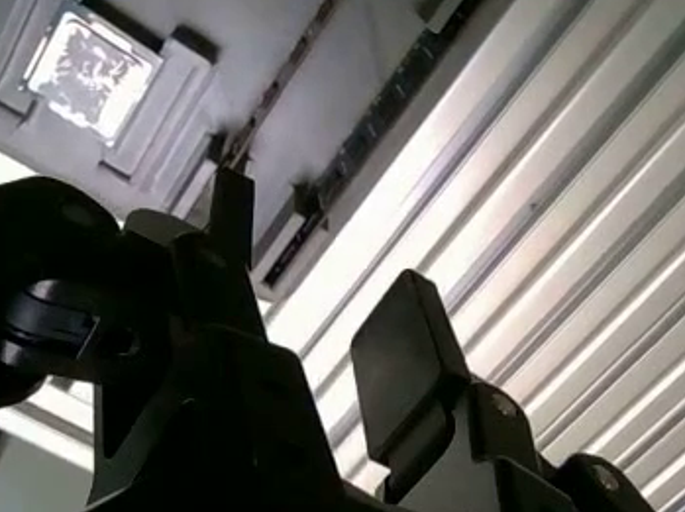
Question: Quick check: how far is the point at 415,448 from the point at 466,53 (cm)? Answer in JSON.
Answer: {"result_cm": 18.4}

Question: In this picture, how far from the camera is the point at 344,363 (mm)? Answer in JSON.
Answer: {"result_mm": 334}

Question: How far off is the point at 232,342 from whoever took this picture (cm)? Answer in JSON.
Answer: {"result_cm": 9.7}

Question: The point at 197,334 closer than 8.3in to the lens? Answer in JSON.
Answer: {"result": true}

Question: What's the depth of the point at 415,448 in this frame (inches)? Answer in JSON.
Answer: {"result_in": 4.9}

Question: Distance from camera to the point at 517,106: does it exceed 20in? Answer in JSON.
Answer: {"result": false}

